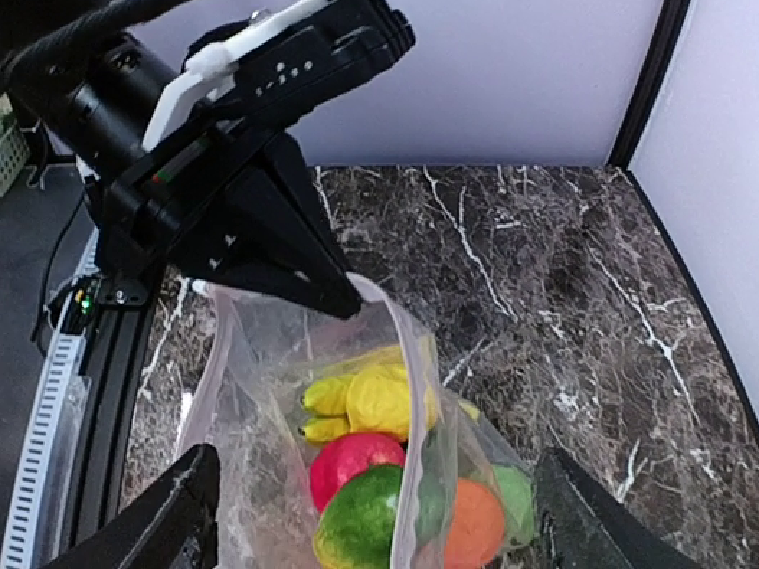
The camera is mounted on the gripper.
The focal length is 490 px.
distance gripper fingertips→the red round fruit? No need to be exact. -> 0.25 metres
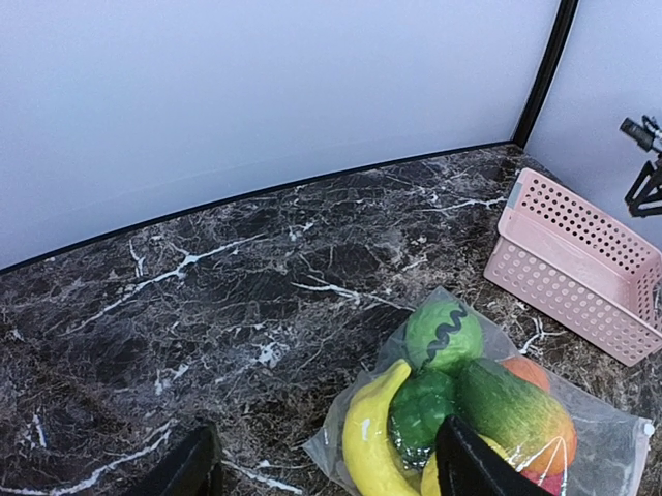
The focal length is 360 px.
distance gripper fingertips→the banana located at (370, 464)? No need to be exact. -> 0.16 metres
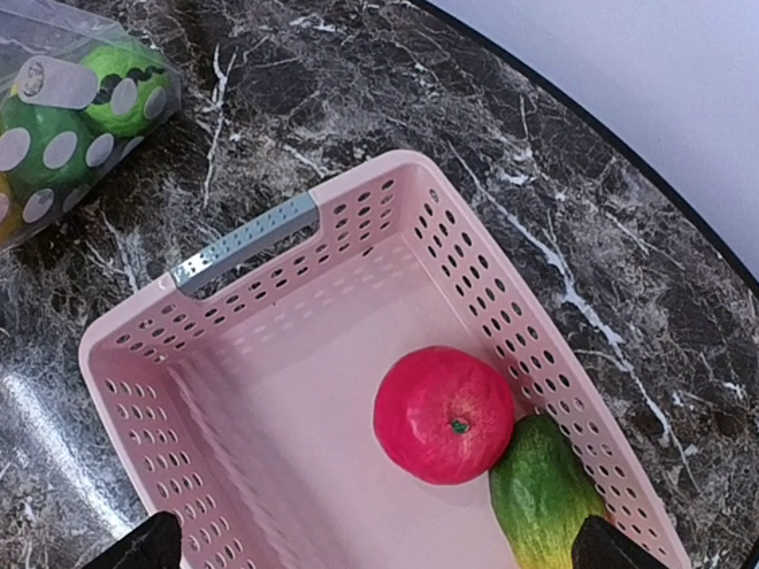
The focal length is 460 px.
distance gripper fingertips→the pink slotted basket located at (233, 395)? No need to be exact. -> 0.20 metres
